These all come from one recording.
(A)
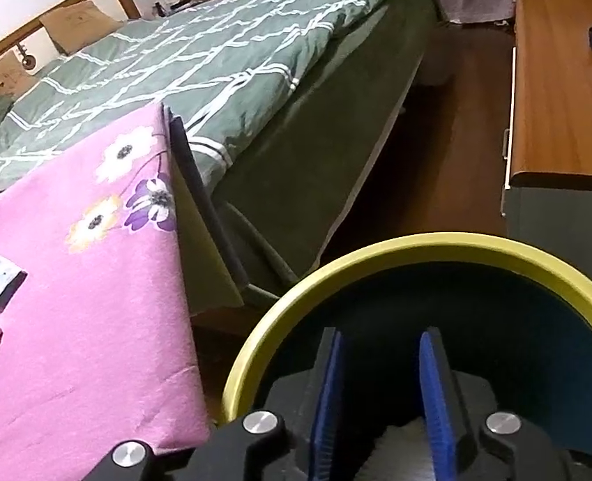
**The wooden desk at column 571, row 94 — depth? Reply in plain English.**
0.553 m.

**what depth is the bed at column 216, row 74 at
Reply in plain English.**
Roughly 1.066 m.

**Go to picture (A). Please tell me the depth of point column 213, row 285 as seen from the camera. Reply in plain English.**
I'd estimate 0.635 m.

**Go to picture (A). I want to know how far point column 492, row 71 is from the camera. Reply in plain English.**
Around 1.913 m.

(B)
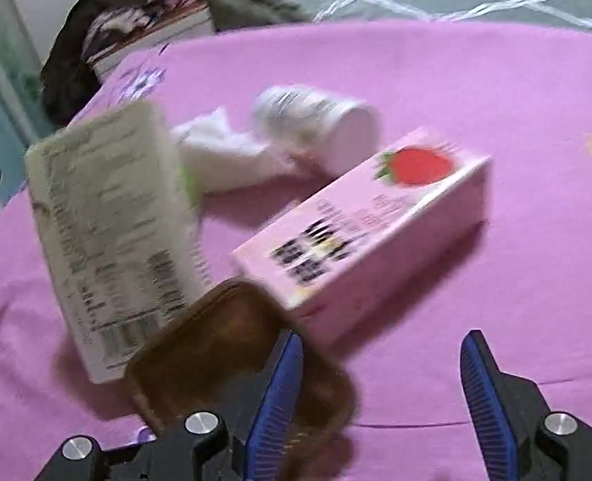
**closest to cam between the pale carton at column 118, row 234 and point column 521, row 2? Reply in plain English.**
That's the pale carton at column 118, row 234.

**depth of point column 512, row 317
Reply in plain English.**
The camera is 0.174 m from point column 512, row 317.

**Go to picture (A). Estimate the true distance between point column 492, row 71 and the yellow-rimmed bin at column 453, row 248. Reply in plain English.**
~2.069 m

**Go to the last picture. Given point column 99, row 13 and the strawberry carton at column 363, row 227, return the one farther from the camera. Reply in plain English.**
My answer is point column 99, row 13.

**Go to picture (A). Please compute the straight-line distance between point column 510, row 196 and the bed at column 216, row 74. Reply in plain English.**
Approximately 0.844 m.

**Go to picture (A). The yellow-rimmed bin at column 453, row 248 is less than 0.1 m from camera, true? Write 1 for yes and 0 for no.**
0

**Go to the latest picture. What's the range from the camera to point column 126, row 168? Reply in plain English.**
Roughly 0.175 m from the viewpoint.

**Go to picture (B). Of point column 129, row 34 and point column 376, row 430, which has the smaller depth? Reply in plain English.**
That's point column 376, row 430.

